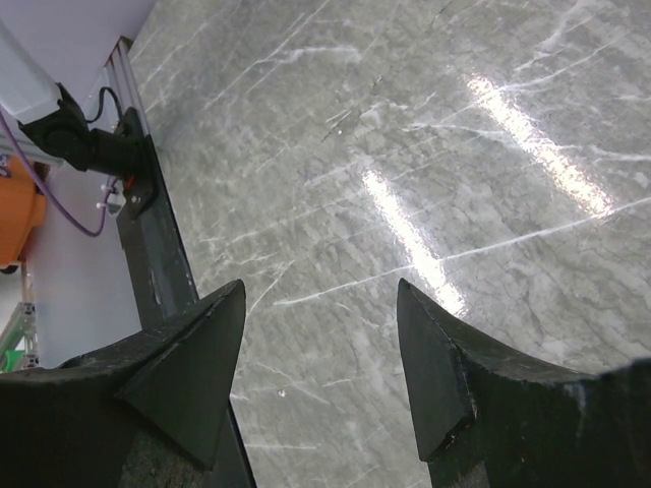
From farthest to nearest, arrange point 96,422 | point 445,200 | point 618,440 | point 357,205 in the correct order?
1. point 357,205
2. point 445,200
3. point 96,422
4. point 618,440

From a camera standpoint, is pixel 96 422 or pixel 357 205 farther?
pixel 357 205

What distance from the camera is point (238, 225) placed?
1.450 feet

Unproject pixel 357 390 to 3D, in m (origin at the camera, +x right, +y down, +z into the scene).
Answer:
(0.019, 0.118, 0.317)

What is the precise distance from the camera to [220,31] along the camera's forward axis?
527mm

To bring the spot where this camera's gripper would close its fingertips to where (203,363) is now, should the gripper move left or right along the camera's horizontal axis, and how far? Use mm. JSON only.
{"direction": "left", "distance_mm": 28}

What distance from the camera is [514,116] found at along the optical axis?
0.888ft

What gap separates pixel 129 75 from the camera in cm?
69.8

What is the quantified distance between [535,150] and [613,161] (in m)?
0.04

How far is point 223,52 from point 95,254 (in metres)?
0.41

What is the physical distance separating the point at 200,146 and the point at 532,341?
1.445 feet

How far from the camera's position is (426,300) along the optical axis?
121 millimetres

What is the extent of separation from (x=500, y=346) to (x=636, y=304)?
181 mm

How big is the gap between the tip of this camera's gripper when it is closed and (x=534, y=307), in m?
0.16

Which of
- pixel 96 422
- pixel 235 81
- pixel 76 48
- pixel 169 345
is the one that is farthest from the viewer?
pixel 76 48

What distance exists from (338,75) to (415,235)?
0.591 ft

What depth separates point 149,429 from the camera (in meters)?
0.07

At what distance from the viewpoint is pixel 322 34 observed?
1.317 ft

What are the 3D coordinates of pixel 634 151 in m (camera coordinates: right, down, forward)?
(0.172, -0.051, 0.226)

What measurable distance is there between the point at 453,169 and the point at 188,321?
0.24m

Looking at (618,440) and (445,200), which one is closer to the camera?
(618,440)

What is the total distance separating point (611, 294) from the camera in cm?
22.3

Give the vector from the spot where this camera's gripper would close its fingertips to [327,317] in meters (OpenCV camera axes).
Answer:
(0.000, 0.047, 0.198)

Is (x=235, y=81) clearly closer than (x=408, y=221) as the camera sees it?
No

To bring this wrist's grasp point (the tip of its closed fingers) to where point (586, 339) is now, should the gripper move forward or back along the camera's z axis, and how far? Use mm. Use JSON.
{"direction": "forward", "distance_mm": 78}

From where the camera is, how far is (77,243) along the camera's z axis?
736mm

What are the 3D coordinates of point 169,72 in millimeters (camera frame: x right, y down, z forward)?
(-250, -258, 604)
